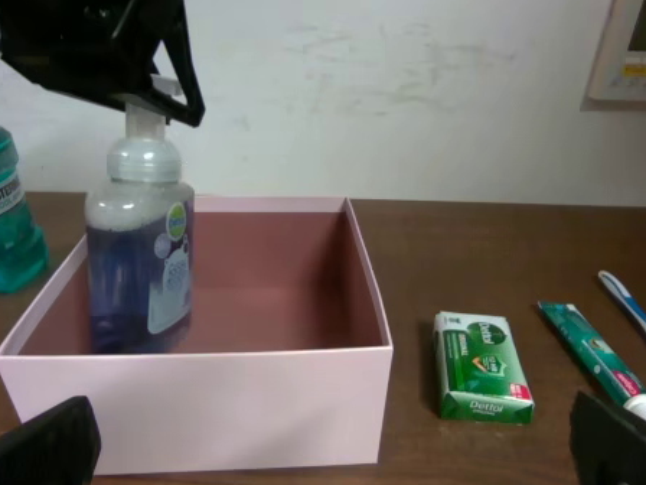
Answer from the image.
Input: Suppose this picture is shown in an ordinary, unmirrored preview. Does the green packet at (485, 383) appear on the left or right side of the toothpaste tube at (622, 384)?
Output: left
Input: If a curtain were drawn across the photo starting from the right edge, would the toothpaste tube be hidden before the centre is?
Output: yes
